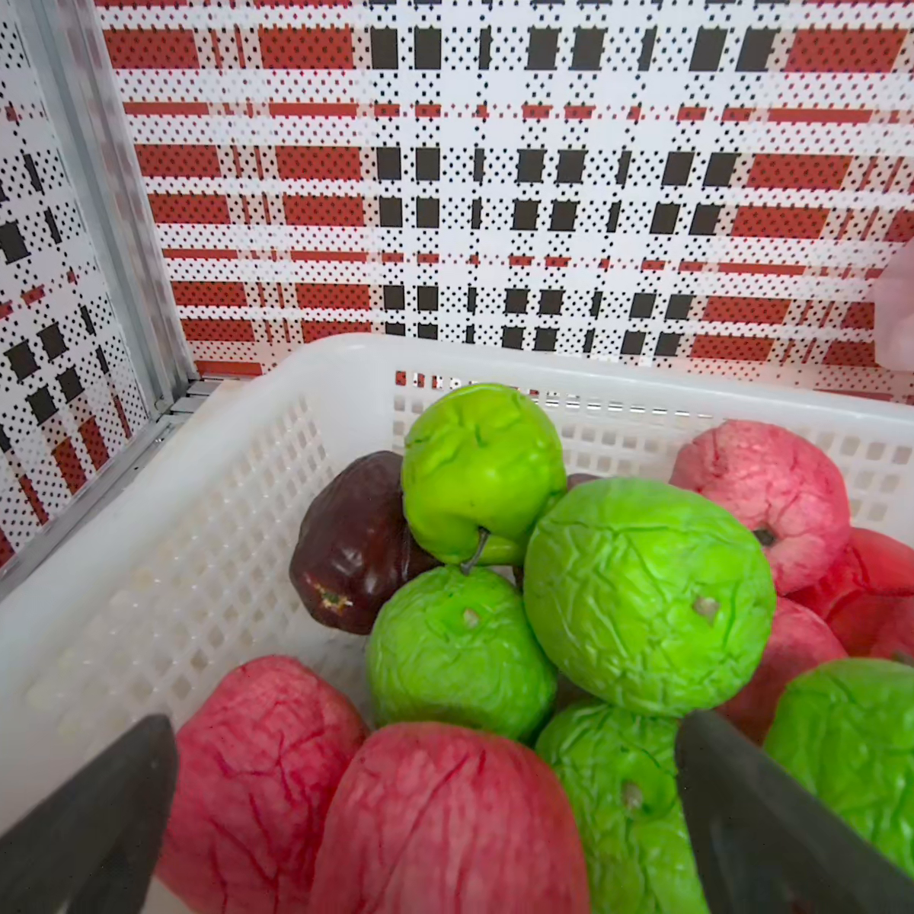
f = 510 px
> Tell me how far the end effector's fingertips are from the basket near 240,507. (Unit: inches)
6
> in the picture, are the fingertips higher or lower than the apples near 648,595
lower
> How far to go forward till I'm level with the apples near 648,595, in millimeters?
45
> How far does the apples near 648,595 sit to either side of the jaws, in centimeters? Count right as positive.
6
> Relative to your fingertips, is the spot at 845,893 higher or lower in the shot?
lower
